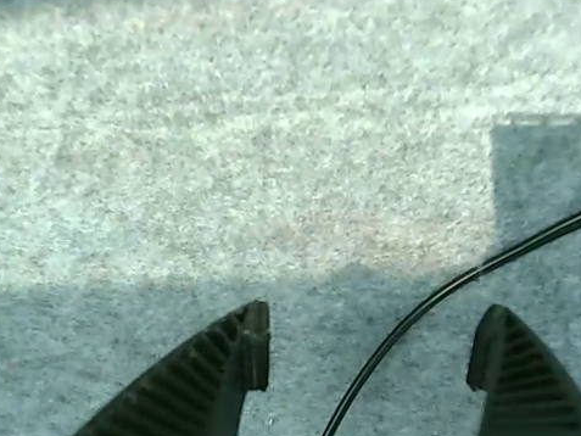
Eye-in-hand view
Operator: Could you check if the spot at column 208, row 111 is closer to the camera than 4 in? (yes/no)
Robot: No.
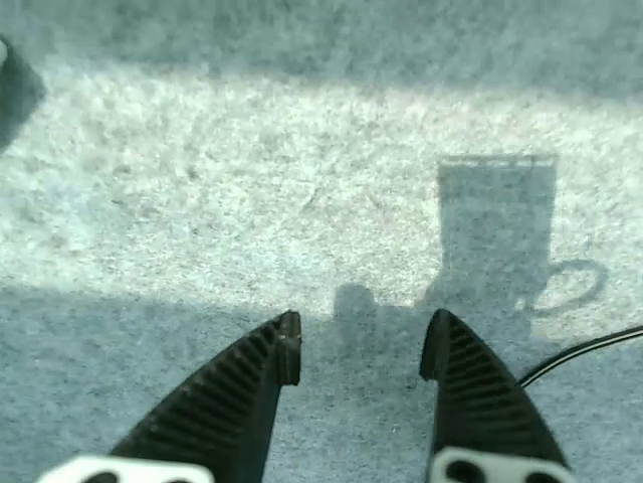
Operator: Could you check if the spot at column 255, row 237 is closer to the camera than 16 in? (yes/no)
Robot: Yes.
